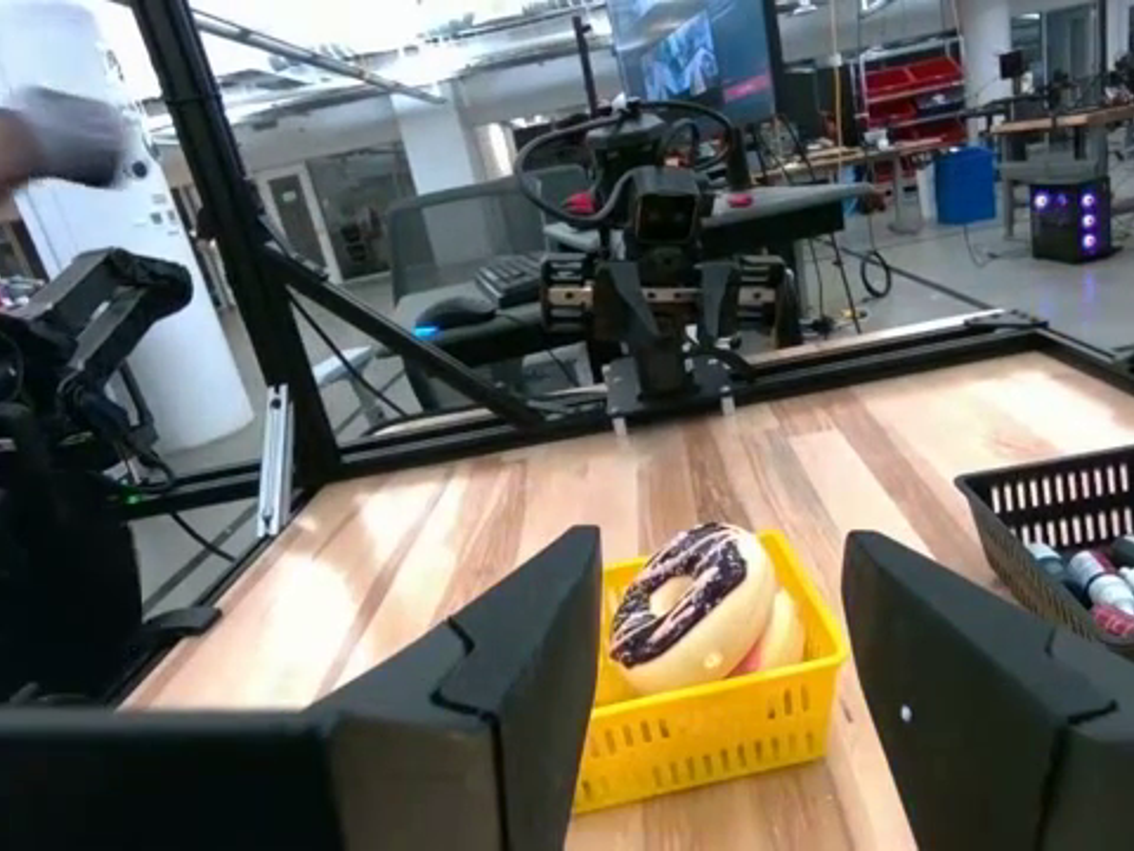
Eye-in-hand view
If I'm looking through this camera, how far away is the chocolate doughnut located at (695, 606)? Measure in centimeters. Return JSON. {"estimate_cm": 30.6}
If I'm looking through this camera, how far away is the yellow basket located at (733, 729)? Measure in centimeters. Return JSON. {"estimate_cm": 30.0}
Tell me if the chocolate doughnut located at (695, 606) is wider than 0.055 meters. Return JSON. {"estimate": true}
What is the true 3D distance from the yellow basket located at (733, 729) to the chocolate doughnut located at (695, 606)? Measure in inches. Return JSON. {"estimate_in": 2.0}
